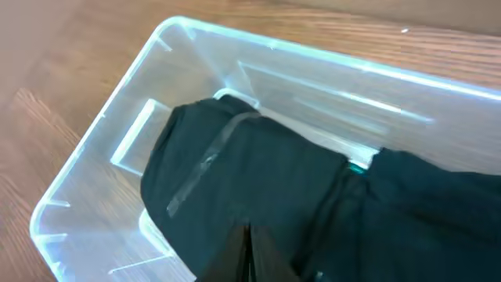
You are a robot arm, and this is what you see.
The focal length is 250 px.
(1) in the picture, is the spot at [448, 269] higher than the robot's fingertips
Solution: No.
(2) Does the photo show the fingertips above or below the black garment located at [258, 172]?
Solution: The fingertips appear below the black garment located at [258, 172] in the photo.
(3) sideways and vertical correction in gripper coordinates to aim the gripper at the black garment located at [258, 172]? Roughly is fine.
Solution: Right by 1 centimeter / down by 5 centimeters.
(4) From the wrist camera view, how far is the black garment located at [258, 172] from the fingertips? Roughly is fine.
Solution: 13 centimeters.
